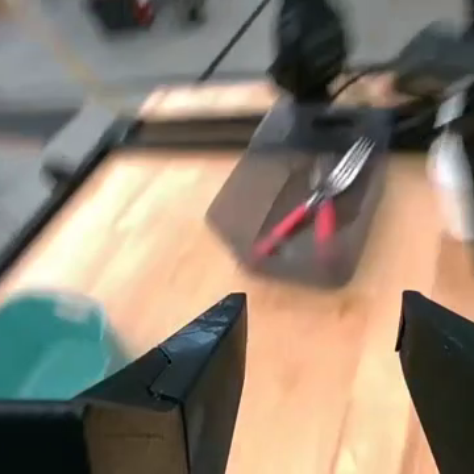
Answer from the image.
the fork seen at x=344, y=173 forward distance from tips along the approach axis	39 cm
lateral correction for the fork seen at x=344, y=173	right
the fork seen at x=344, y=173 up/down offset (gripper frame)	down by 4 cm
